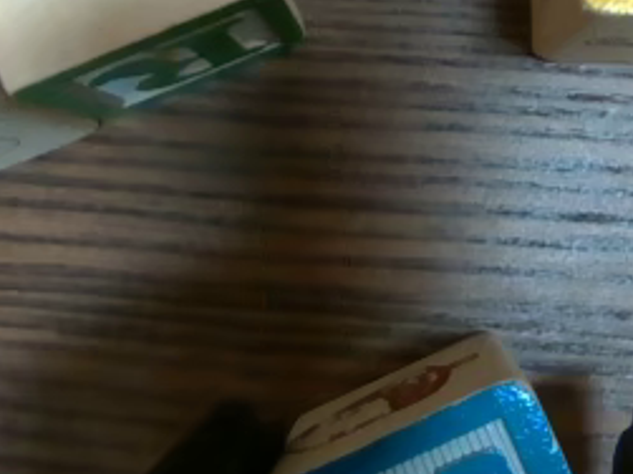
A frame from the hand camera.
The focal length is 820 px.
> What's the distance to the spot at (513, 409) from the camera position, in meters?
The depth of the spot at (513, 409) is 0.082m.
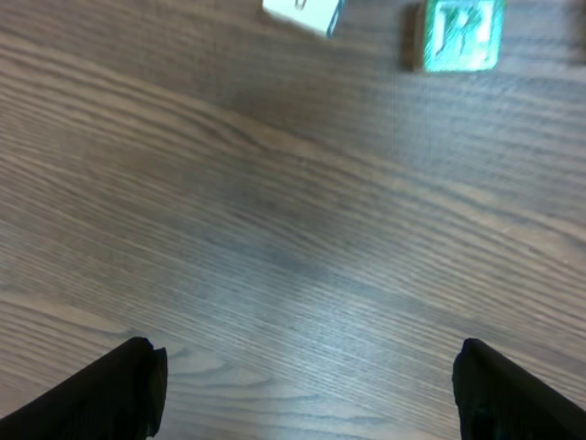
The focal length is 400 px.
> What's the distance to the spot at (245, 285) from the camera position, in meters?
The depth of the spot at (245, 285) is 0.247m.
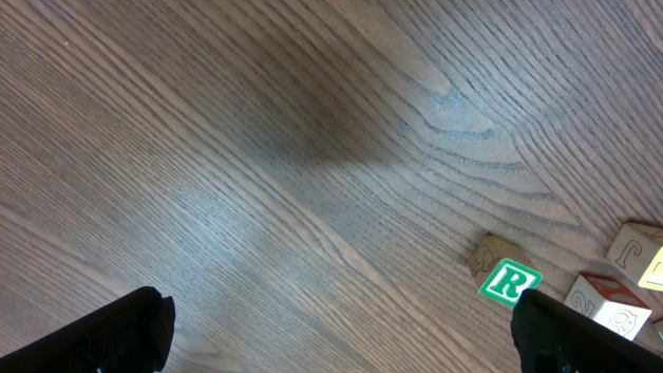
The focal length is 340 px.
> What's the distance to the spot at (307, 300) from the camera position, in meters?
The depth of the spot at (307, 300) is 0.270m.
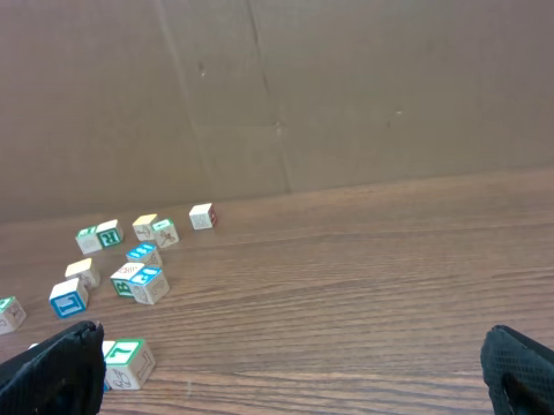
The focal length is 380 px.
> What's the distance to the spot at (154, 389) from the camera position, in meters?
The depth of the spot at (154, 389) is 0.331m.
